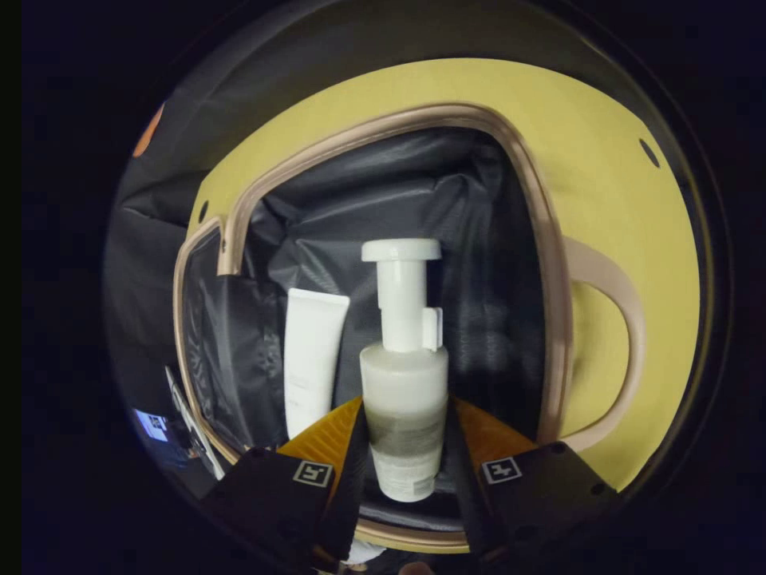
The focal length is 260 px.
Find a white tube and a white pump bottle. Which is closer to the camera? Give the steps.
White tube: at (317, 310), depth ≈ 21.6 cm
White pump bottle: at (402, 360), depth ≈ 10.2 cm
Comparison: 10.2 < 21.6
Answer: white pump bottle
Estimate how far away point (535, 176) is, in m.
0.105
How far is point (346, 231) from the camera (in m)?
0.211
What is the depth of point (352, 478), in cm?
7.0
